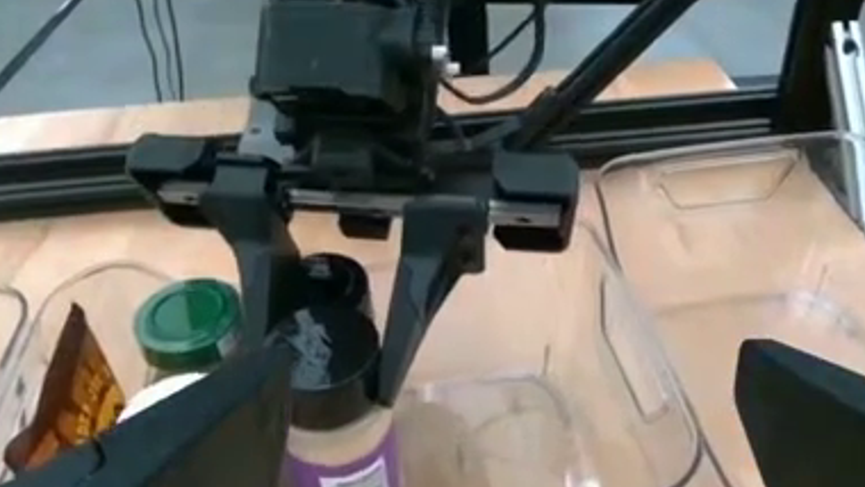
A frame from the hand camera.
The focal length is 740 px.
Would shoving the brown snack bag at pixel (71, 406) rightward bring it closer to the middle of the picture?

yes

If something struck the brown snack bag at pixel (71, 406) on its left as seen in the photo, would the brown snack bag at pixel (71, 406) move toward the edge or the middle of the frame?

the middle

